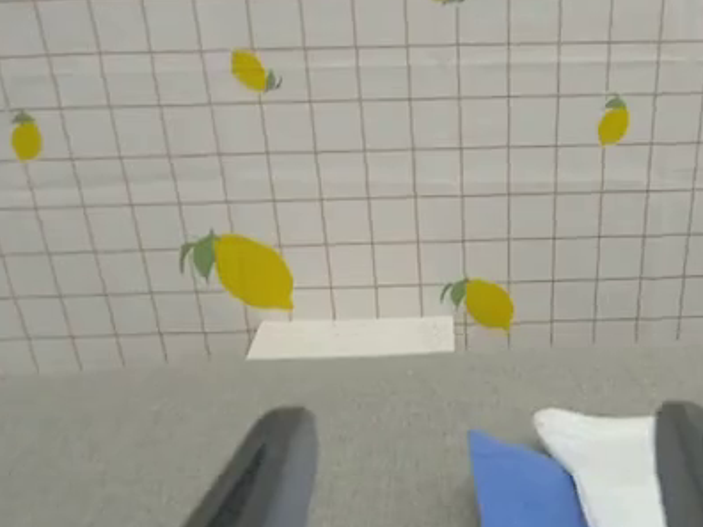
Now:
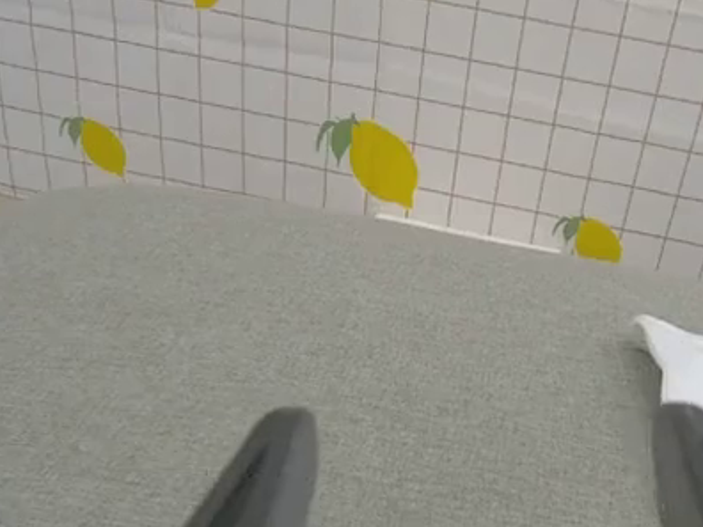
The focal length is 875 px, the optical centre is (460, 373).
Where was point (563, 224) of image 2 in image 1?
[449, 290]
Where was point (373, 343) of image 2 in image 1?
hidden
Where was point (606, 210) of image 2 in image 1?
[488, 267]
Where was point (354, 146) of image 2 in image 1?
[219, 262]
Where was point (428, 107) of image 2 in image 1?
[286, 207]
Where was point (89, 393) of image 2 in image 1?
out of view
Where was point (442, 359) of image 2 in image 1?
[352, 524]
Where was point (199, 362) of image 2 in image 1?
out of view
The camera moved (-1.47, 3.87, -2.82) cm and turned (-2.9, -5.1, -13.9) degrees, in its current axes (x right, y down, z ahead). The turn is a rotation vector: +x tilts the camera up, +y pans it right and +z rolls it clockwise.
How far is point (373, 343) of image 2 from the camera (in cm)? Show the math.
In image 1: hidden, so can't triangulate
Depth by eye ≈ 37.1 cm
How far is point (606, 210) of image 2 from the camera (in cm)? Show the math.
In image 1: (488, 267)
Lens distortion: small
Without the rotation = (488, 267) rotated by (2.9, 5.1, 13.9) degrees = (597, 241)
Parallax in y = 241 − 210 = 31 px
Pixels from centre = 241 − 373 = -132 px
Depth = (focal length × move down − pixels from centre × move ahead) / parallax = (875 × 3.87 − (-132) × (-2.82)) / 31 = (3386.25 − 372.24) / 31 = 3014.01 / 31 = 97.2 cm
